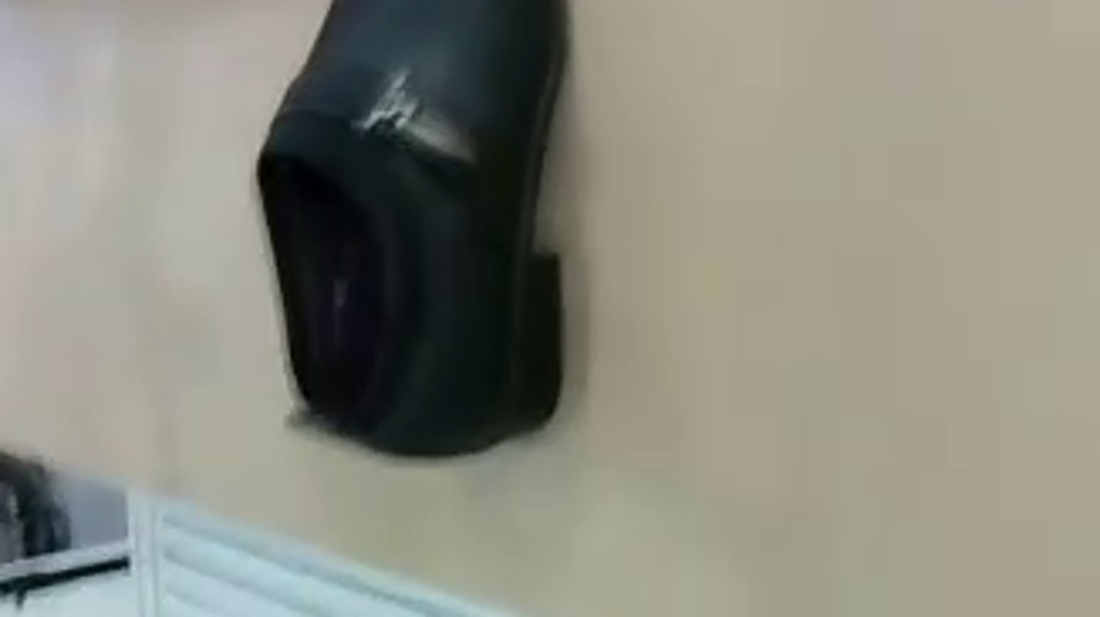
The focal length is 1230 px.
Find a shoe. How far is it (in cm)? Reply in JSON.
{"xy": [413, 123], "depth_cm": 41.4}
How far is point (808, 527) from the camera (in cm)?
41.9
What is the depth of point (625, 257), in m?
0.450
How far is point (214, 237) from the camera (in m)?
0.630
